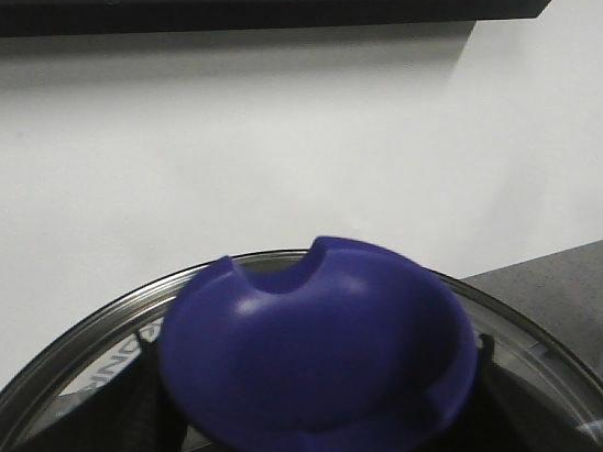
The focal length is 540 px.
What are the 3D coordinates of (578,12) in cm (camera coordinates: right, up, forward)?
(26.9, 20.7, 52.1)

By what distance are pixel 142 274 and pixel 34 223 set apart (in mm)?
91

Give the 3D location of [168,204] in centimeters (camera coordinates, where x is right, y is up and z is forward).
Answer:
(-10.4, 1.7, 42.7)

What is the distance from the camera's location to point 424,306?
0.109 meters

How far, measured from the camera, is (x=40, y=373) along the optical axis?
0.175 meters

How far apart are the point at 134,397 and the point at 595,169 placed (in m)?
0.684

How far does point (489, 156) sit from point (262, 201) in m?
0.254

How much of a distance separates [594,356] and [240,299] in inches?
21.41

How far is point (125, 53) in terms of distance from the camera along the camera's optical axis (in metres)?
0.363

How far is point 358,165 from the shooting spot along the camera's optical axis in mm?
492

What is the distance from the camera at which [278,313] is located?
0.363 feet

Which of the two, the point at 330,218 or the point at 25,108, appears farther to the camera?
the point at 330,218

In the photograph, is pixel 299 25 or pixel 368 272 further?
pixel 299 25

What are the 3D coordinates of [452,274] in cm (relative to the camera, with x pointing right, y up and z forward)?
(17.6, -5.6, 63.0)

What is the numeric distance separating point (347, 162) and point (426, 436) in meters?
0.407

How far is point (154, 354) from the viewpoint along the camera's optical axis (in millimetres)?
110

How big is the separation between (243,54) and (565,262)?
507mm

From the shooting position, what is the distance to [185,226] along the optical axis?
1.453 ft

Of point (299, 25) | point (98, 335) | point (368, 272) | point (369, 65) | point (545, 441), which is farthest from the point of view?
point (369, 65)

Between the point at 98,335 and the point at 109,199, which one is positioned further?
the point at 109,199

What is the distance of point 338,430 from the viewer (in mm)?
91

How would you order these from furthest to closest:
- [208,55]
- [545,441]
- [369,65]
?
[369,65]
[208,55]
[545,441]

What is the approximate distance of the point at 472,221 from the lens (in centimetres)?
59.9
